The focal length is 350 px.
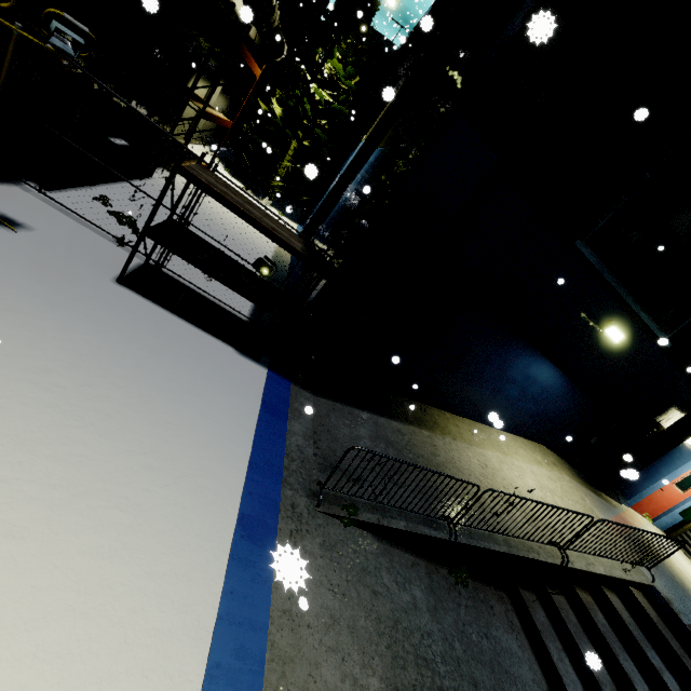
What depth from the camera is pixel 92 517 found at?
2883 mm

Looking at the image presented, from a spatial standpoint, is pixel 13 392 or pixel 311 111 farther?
pixel 311 111

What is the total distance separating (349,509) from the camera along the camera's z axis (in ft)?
15.4

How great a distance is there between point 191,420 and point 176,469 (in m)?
0.74

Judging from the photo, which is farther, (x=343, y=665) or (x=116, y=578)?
(x=343, y=665)

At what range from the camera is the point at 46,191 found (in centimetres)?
605

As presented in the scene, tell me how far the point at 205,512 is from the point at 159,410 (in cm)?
134

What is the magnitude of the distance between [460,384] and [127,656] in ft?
23.7

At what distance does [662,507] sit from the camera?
10930 millimetres

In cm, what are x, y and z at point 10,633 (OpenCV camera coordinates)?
(-209, 180, 216)

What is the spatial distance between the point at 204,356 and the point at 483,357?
5837 millimetres

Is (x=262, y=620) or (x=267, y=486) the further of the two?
(x=267, y=486)

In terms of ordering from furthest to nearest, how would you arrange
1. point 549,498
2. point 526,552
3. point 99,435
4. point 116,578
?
point 549,498 → point 526,552 → point 99,435 → point 116,578

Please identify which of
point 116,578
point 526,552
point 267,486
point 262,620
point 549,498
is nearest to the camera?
point 116,578

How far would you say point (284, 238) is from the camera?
5.47 meters

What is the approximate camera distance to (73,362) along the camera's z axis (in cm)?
386

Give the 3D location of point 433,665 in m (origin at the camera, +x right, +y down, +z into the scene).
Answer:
(0.99, 3.61, 3.90)

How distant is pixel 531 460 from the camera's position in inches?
327

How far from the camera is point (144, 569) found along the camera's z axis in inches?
112

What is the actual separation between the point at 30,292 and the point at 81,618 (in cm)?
370

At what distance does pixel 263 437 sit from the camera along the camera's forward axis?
488cm

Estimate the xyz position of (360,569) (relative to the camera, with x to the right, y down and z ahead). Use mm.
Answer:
(179, 2751, 4242)

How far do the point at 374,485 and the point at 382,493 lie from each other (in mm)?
177
